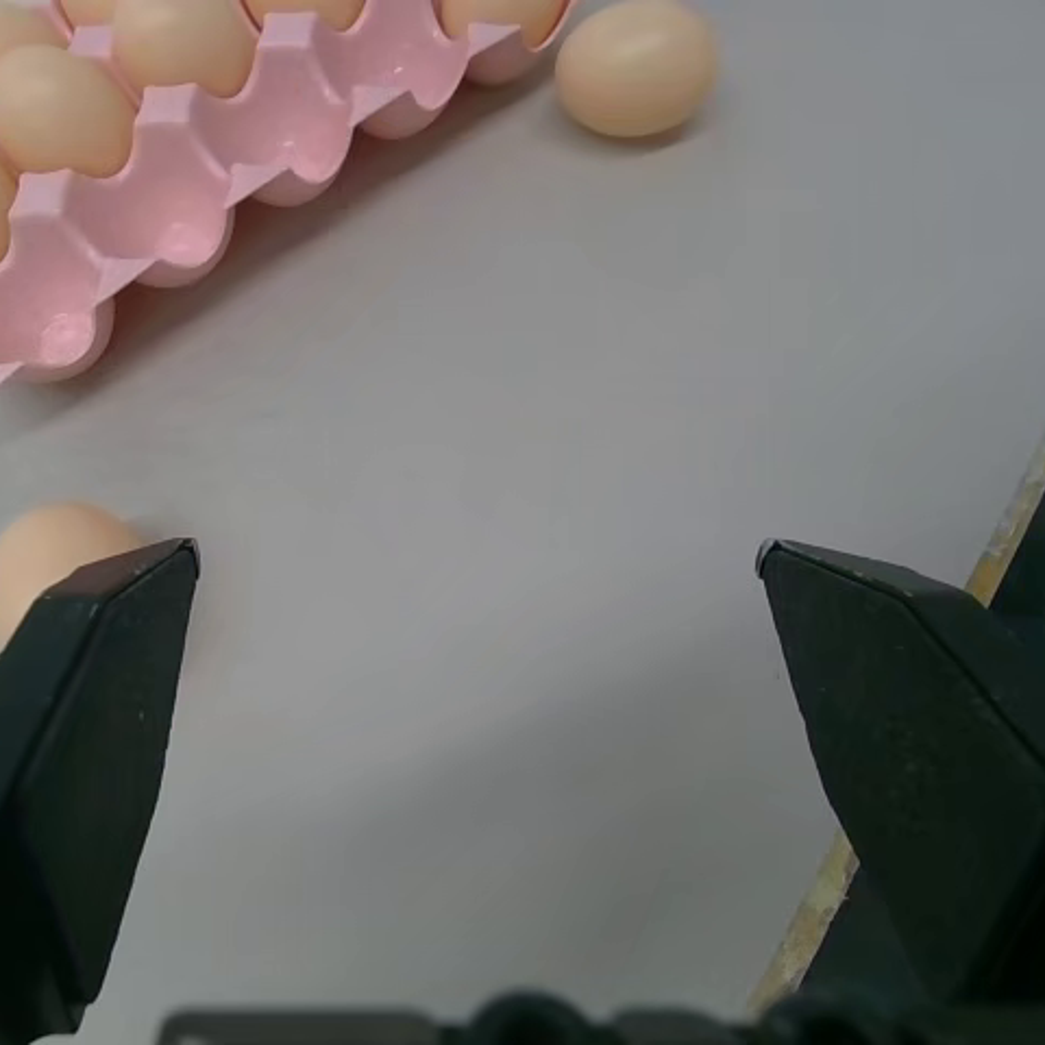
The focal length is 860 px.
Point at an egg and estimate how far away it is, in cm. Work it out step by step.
Position in the image: (638, 66)
Edge pixels: (556, 68), (717, 68)
Size in pixels = 717 - 556 = 161 px
Actual size ≈ 4.7 cm
Depth = focal length · actual size / size in pixels = 860 · 4.7 / 161 = 25.1 cm
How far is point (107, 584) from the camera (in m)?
0.080
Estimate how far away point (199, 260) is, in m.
0.243
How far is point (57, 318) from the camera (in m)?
0.245
